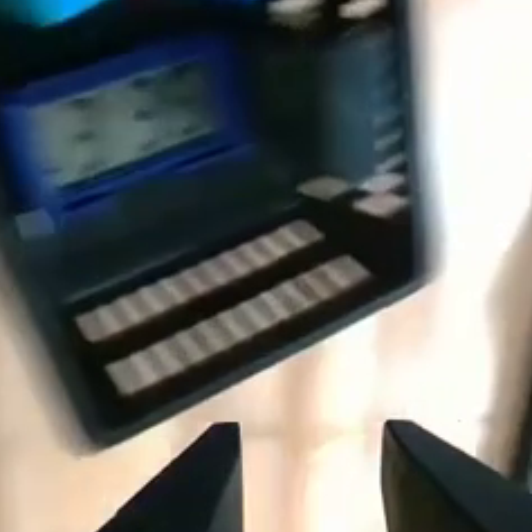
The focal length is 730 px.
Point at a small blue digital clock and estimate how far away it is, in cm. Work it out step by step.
Position in the image: (131, 120)
Edge pixels: (103, 62), (146, 175)
Apparent size = sqrt((146 - 103)^2 + (175 - 62)^2) = 121 px
Physical size ≈ 3.2 cm
Depth = focal length * physical size / apparent size = 730 * 3.2 / 121 = 19.3 cm
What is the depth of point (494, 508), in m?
0.076
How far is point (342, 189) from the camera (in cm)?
22.4
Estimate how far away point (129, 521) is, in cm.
7.3
